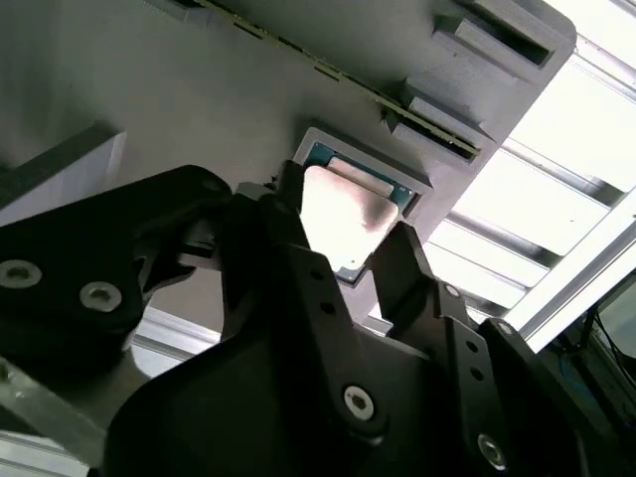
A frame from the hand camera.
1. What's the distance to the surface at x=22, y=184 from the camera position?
It's 0.119 metres away.
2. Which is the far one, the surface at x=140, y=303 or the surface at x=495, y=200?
That would be the surface at x=495, y=200.
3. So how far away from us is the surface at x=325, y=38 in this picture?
I'd estimate 0.144 metres.
